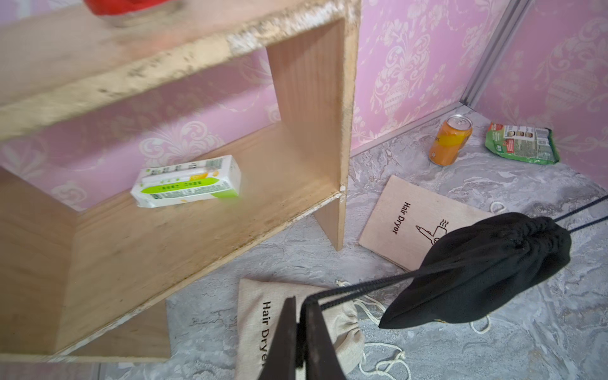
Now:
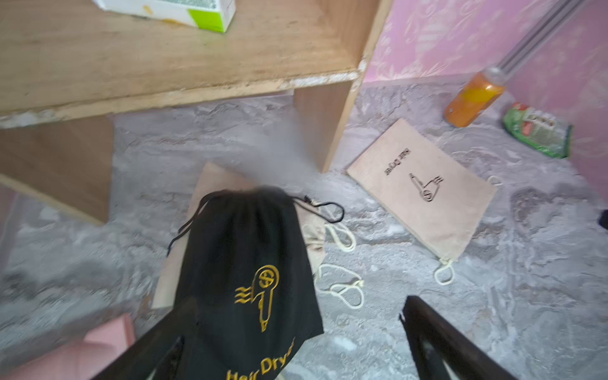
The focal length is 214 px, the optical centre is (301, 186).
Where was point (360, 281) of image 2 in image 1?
[402, 353]
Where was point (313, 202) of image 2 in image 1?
[338, 284]
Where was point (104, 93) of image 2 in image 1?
[169, 280]
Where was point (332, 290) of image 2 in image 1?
[378, 369]
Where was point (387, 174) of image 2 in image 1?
[395, 233]
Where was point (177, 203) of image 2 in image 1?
[223, 320]
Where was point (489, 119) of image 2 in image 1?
[472, 147]
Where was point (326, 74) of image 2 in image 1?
[317, 204]
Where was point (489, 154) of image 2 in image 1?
[483, 181]
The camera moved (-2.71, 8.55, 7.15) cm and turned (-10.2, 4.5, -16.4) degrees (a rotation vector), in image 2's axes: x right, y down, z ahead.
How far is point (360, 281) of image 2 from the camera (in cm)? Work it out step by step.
In image 1: (402, 353)
Lens distortion: small, but non-square pixels can throw off triangulation
Estimated depth ≈ 34.0 cm
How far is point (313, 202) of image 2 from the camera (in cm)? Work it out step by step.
In image 1: (338, 284)
Lens distortion: small, but non-square pixels can throw off triangulation
Estimated depth ≈ 39.3 cm
